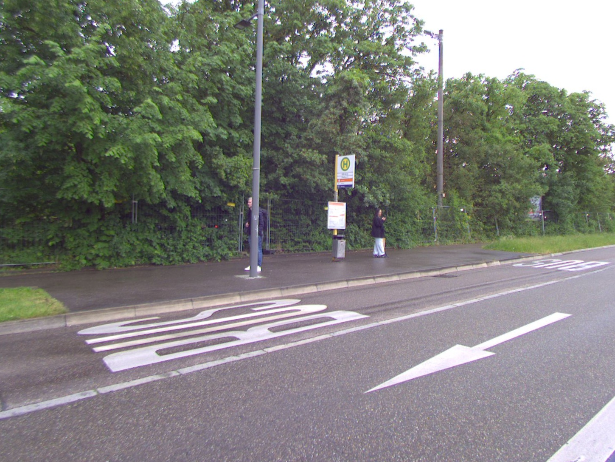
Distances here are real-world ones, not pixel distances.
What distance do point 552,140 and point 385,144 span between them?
2379 cm

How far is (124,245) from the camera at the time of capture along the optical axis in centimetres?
1139

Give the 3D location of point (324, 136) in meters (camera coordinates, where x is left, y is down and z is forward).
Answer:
(-0.65, -3.49, 16.11)

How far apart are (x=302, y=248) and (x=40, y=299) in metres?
10.2

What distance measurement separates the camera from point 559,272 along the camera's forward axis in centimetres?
1275

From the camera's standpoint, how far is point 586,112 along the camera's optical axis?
34.5 meters

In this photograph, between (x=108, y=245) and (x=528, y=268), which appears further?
(x=528, y=268)

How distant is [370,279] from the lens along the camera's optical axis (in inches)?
420

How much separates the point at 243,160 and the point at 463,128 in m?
19.9

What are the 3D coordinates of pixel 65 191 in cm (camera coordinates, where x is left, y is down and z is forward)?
(569, -88, 995)

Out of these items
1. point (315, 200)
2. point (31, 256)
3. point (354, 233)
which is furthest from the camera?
point (354, 233)

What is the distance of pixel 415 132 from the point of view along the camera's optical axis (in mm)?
23619

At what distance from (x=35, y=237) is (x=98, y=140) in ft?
10.0

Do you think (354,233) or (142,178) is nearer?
(142,178)

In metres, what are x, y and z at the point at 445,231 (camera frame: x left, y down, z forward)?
(-7.28, 0.00, 22.19)

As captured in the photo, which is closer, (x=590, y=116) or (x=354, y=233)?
(x=354, y=233)

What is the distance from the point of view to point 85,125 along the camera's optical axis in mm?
8802

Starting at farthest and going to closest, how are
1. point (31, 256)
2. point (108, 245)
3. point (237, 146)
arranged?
point (237, 146)
point (108, 245)
point (31, 256)

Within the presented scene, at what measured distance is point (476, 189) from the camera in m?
27.8

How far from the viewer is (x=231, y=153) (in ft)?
47.0

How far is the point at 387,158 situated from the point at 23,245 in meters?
13.7

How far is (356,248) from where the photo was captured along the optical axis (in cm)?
1760

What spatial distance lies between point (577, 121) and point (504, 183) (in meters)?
15.5
